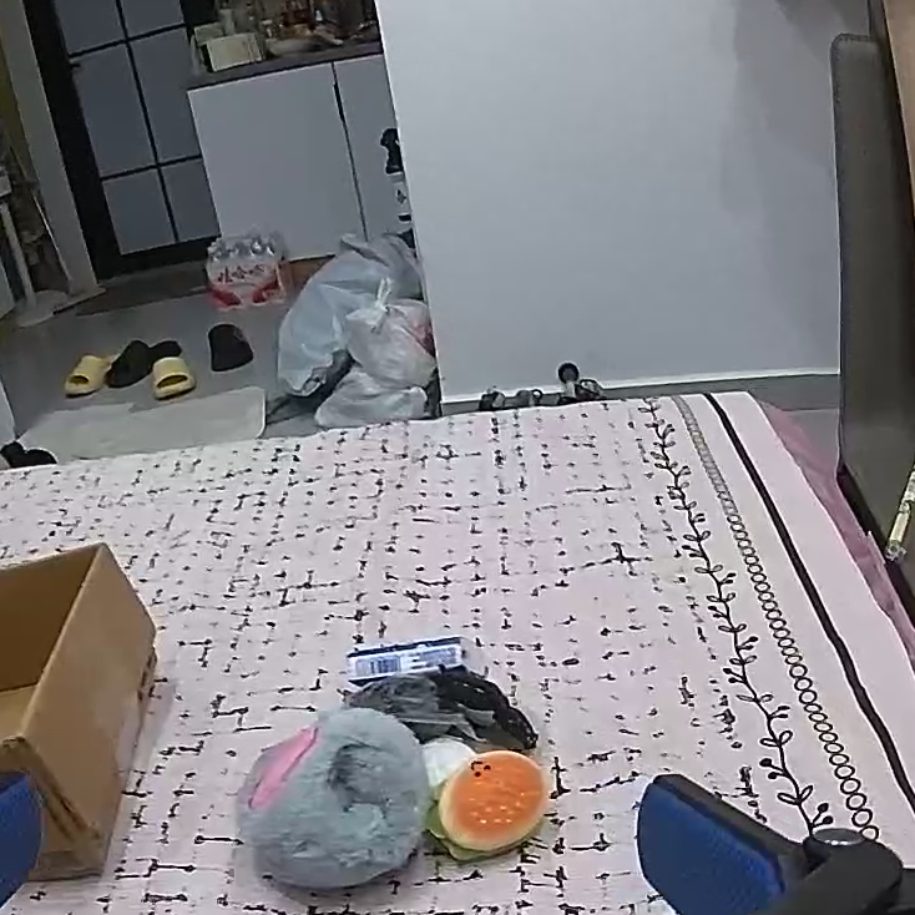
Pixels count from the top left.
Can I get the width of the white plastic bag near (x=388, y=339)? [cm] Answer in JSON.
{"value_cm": 17.9}

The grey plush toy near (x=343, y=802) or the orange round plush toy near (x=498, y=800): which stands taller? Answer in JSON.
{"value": "grey plush toy"}

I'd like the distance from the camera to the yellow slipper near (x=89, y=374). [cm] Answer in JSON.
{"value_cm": 251.2}

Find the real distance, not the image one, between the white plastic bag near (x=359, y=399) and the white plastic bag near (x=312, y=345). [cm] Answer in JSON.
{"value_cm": 19.5}

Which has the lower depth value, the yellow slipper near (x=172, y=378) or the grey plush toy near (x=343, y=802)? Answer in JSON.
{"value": "grey plush toy"}

